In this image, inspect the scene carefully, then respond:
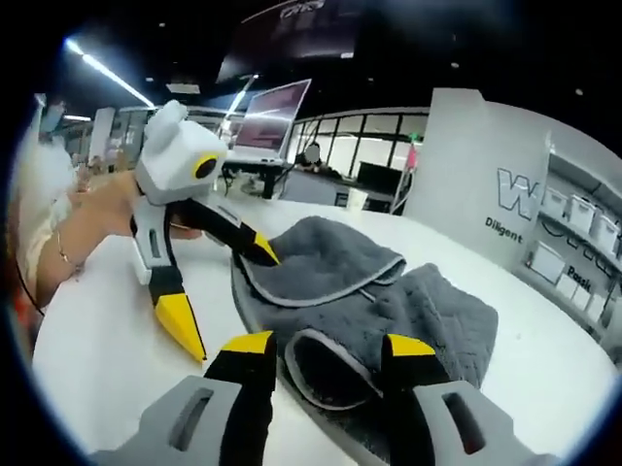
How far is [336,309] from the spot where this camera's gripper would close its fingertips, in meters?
0.07

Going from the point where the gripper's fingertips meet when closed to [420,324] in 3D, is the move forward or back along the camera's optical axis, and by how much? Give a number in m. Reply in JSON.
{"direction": "forward", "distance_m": 0.030}

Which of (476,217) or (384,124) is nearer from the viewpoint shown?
(476,217)

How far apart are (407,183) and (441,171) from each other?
19.92 inches

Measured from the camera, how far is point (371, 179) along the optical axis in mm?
3526

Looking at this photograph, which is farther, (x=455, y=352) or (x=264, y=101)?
(x=264, y=101)

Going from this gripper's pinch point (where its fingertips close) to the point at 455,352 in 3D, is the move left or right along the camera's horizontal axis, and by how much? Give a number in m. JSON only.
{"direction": "right", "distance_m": 0.109}

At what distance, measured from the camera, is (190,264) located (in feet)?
0.72

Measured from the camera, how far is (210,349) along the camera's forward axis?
0.417 ft

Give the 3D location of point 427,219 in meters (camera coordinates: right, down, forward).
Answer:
(1.373, -0.296, 2.445)

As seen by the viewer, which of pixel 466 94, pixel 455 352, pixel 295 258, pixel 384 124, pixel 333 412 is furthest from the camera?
pixel 384 124

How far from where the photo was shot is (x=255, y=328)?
158 millimetres

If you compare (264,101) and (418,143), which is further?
(418,143)

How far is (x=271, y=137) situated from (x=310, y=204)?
10.79 inches

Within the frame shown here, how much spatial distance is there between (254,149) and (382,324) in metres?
0.59

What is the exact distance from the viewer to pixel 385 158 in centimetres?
371.0

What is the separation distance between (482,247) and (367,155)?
3.02 m

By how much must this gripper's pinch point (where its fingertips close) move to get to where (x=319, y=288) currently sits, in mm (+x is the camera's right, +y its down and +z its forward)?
(-14, -4, 99)

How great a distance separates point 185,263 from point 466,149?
2.91 m

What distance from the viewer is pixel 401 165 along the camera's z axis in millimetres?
3434

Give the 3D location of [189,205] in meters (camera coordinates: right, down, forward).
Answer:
(-0.138, -0.039, 0.180)

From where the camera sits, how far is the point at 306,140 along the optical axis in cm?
574.3

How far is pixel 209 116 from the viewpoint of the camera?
436.9 cm

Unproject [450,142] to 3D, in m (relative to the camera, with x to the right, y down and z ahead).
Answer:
(1.681, -1.317, 2.088)

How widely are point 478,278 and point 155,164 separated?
0.66 meters

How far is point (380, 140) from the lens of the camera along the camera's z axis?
12.368 feet

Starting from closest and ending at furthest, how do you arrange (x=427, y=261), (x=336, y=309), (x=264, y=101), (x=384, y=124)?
(x=336, y=309)
(x=427, y=261)
(x=264, y=101)
(x=384, y=124)
